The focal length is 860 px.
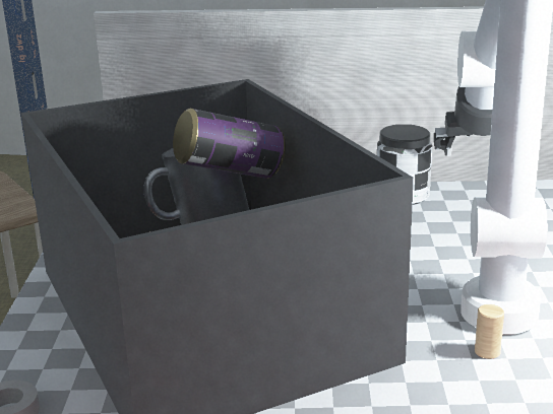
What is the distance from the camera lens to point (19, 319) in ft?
3.409

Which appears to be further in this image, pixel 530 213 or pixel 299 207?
pixel 530 213

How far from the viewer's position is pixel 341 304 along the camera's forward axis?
0.857 m

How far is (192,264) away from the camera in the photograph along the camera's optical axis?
2.505ft

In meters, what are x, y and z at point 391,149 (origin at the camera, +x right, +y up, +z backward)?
(0.172, 0.086, -1.273)

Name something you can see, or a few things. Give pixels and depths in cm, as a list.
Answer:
- jar (409,154): 126.5 cm
- can (228,144): 100.0 cm
- mug (197,192): 107.1 cm

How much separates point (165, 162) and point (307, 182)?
184 millimetres

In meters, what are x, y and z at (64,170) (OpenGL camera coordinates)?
(-0.213, 0.036, -0.876)

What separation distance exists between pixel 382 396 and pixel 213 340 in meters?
0.196

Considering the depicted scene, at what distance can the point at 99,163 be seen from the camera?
3.650ft

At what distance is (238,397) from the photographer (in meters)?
0.843

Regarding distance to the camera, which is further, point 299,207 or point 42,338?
point 42,338

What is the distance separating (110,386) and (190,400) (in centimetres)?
10.6

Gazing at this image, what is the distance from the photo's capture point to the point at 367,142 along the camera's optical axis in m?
1.664

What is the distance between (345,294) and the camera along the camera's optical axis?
85.5cm

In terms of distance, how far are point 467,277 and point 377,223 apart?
30.6 centimetres

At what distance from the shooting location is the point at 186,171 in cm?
106.6

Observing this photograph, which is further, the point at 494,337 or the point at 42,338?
the point at 42,338
